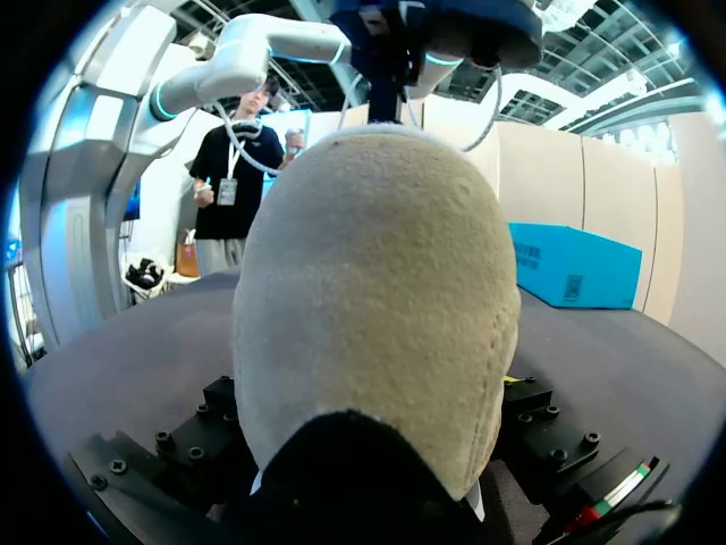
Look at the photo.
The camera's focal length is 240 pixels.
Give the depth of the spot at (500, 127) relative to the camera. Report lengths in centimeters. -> 155.7 centimeters
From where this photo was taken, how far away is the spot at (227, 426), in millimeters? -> 53 millimeters
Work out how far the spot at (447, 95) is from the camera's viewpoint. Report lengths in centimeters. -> 402.8 centimeters
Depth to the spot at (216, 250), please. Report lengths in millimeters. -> 961 millimeters
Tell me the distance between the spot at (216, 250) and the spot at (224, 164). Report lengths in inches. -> 16.5 inches
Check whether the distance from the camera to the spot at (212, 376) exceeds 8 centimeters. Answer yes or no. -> yes
